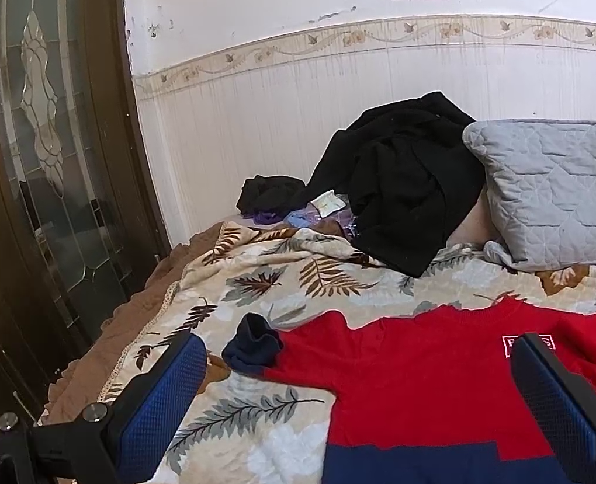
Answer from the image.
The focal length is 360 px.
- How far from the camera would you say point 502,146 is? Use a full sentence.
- Point 502,146 is at a depth of 26.0 inches.
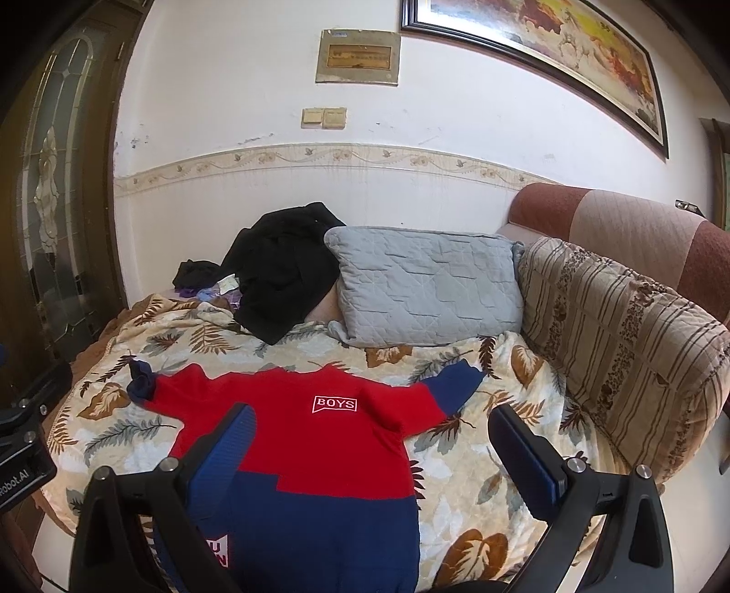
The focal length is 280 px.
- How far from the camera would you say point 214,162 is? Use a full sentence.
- Point 214,162 is at a depth of 35.0 inches.
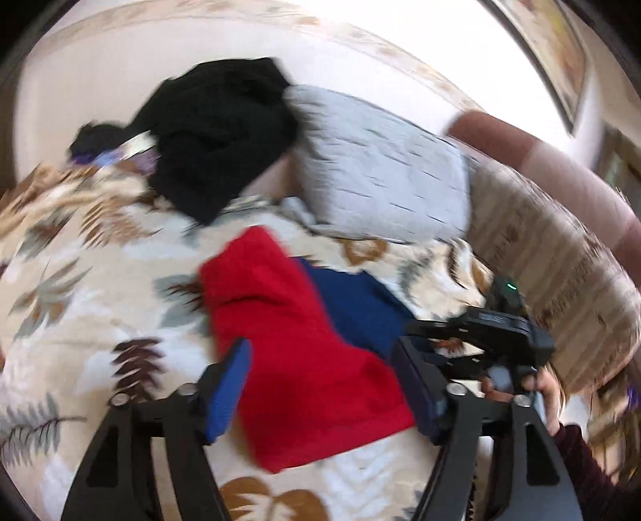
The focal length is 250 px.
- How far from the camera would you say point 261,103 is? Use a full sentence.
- Point 261,103 is at a depth of 20.2 inches.
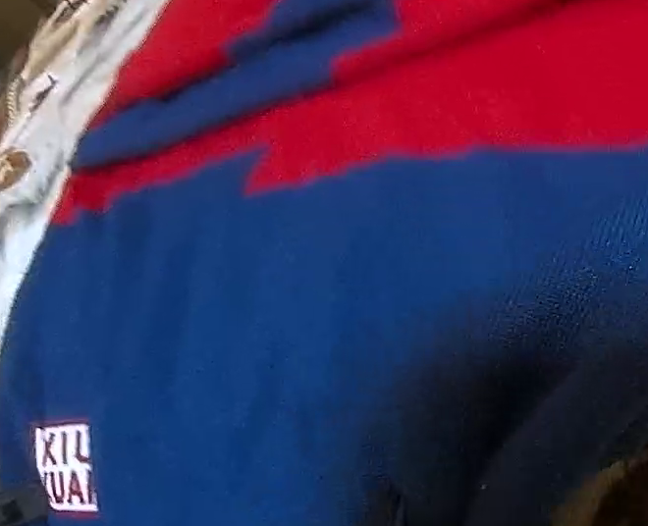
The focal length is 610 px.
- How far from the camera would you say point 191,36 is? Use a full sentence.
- Point 191,36 is at a depth of 14.1 inches.
